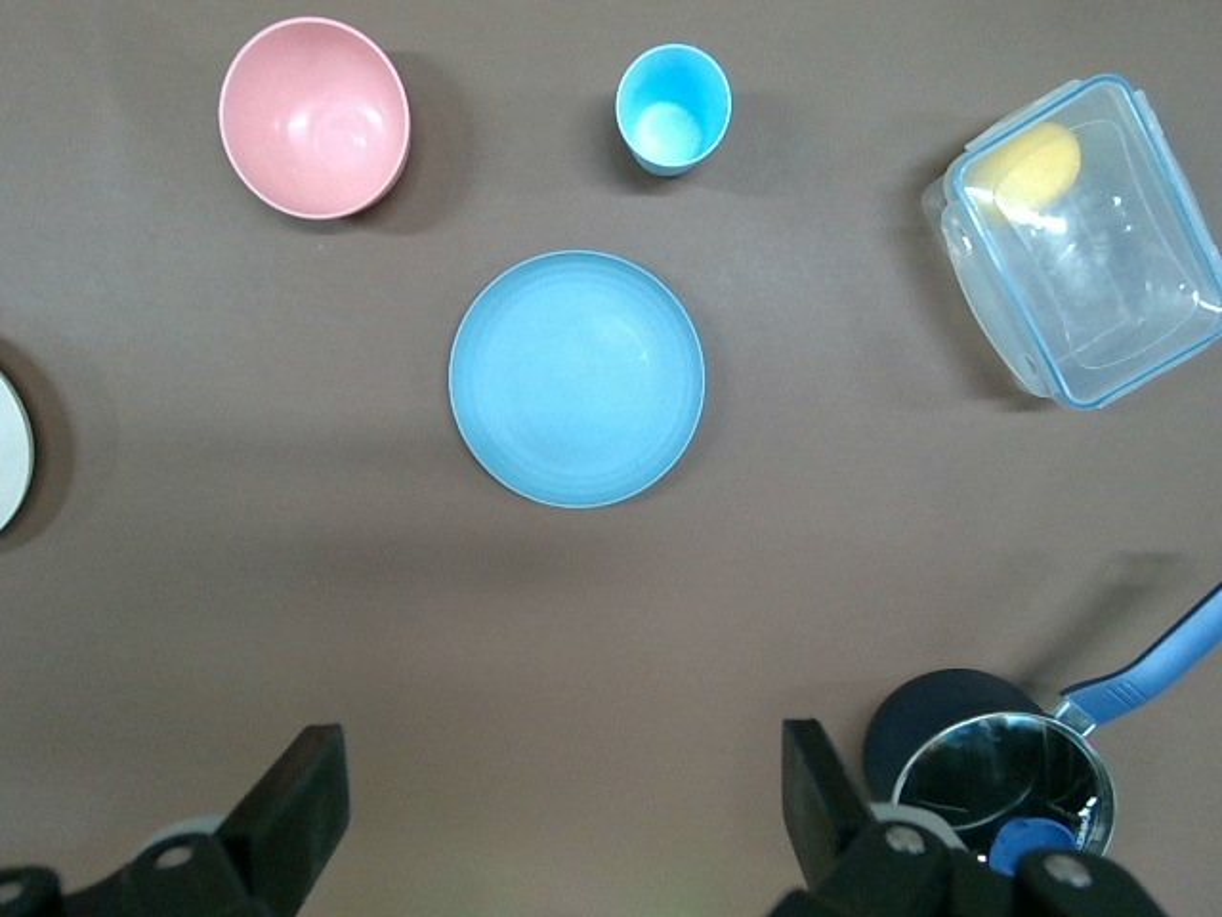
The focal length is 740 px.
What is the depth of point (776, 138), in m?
0.565
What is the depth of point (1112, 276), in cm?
52.0
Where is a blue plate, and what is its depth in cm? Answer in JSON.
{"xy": [577, 379], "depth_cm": 59.7}
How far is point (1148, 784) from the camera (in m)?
0.638
